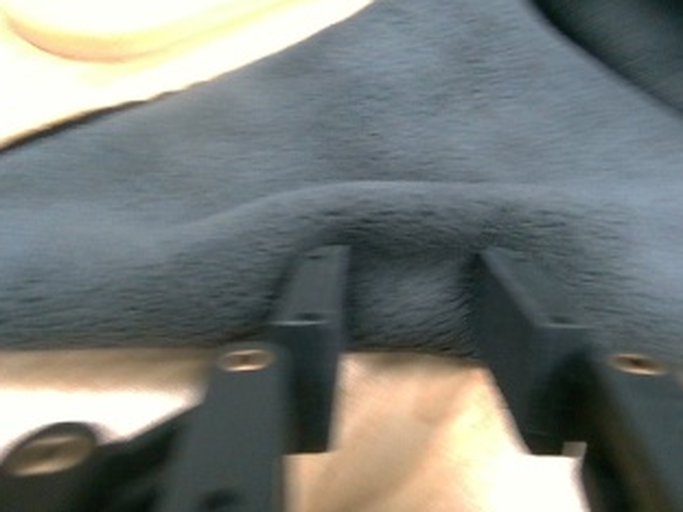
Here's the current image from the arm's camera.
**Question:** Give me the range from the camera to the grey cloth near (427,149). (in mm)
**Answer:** 125 mm

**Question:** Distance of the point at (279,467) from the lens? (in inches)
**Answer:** 2.0 in

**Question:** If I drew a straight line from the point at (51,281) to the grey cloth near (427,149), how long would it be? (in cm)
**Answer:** 9.1 cm

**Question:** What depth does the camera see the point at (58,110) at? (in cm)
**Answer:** 14.5 cm

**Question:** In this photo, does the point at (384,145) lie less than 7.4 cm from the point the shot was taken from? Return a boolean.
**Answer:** false

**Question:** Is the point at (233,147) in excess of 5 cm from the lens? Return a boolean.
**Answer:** true

